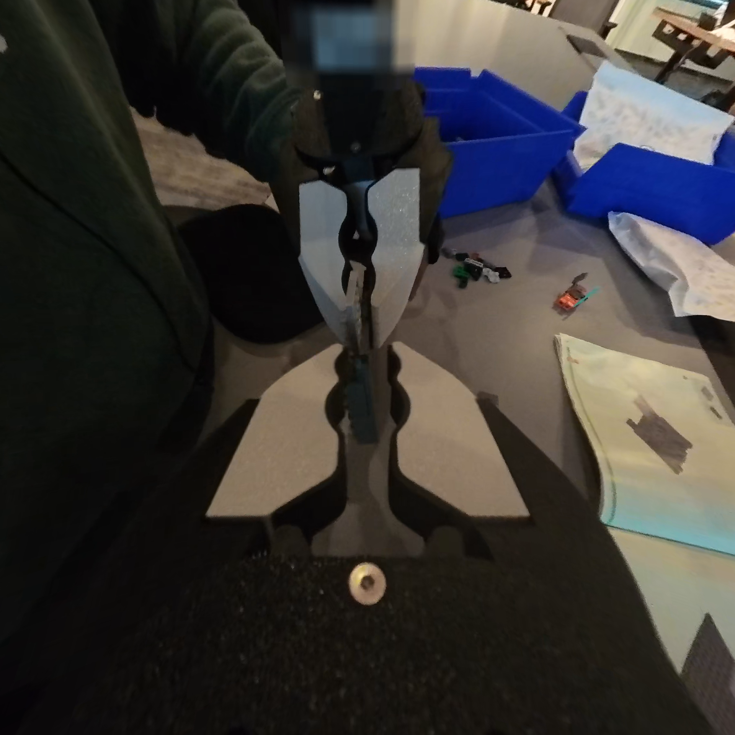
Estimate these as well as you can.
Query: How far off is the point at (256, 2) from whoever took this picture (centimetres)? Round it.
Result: roughly 83 centimetres
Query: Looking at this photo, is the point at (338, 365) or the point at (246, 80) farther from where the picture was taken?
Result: the point at (246, 80)
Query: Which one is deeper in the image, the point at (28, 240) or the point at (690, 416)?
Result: the point at (690, 416)
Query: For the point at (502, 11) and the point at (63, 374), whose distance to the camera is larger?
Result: the point at (502, 11)
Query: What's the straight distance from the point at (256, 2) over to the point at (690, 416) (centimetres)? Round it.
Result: roughly 131 centimetres
